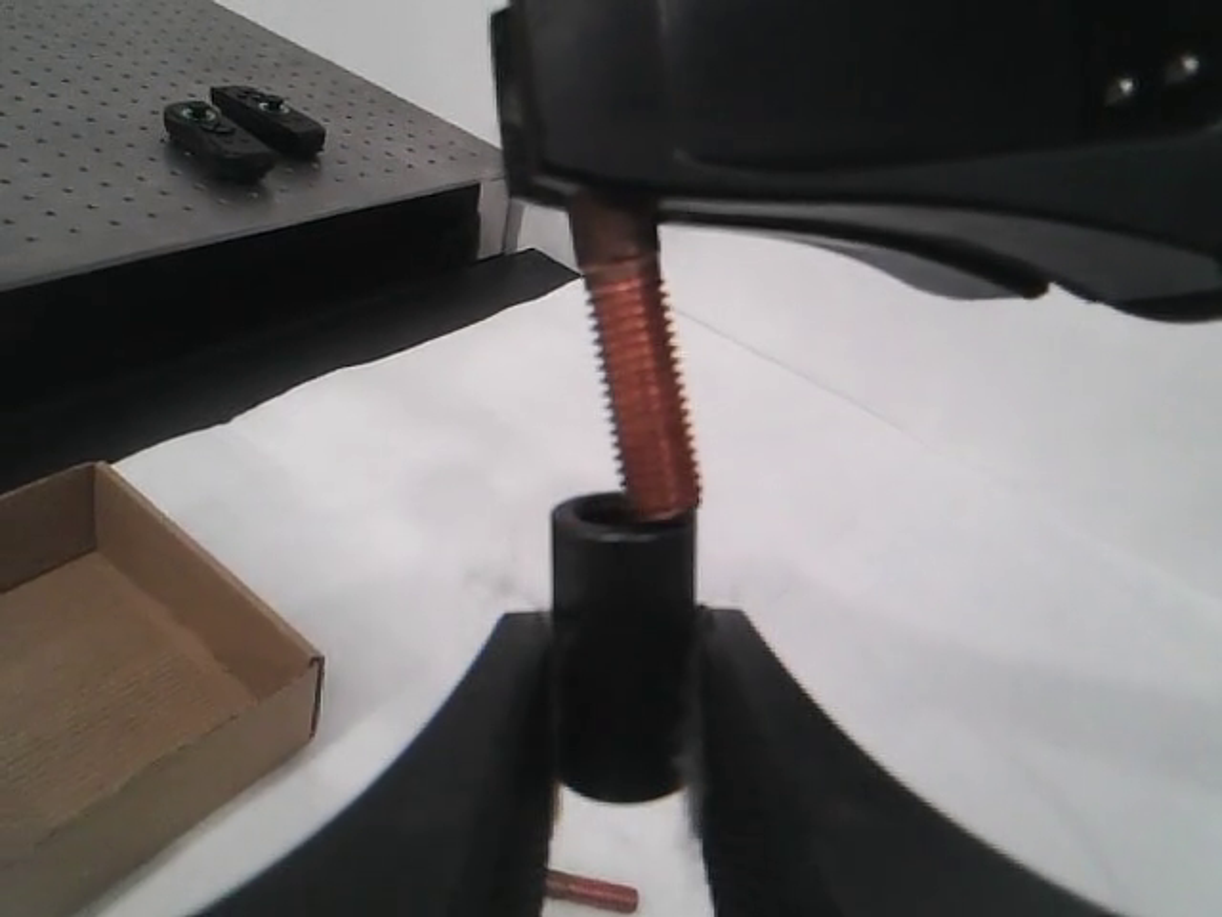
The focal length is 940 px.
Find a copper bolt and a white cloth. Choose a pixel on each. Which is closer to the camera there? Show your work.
Copper bolt: pixel (613, 230), depth ≈ 9.8 cm
White cloth: pixel (961, 516), depth ≈ 62.8 cm
Depths: 9.8 < 62.8
Closer to the camera: copper bolt
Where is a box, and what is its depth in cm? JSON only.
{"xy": [159, 688], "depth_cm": 38.9}
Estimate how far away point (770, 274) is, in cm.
71.1
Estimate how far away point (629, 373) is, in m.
0.102
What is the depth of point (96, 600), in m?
0.416
